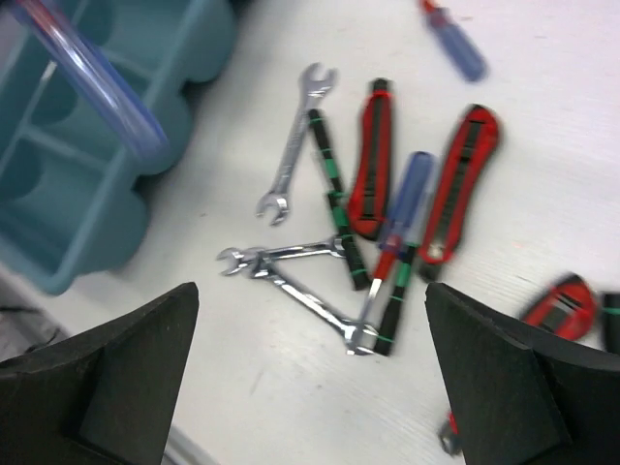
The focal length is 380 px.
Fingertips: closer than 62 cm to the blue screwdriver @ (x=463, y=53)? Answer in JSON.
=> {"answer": true}
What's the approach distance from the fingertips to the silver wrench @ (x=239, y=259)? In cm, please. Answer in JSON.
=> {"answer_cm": 16.3}
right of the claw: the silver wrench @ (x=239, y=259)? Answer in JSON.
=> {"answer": false}
